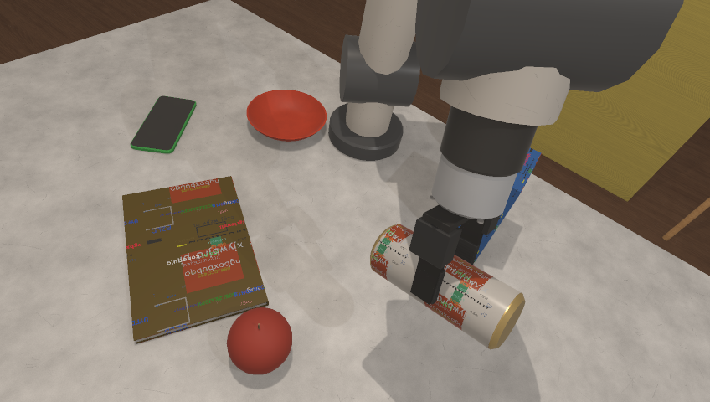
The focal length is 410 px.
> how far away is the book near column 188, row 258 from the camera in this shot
571 millimetres
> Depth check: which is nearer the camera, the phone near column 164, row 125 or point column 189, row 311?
point column 189, row 311
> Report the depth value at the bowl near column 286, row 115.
812 millimetres
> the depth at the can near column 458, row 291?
338 millimetres
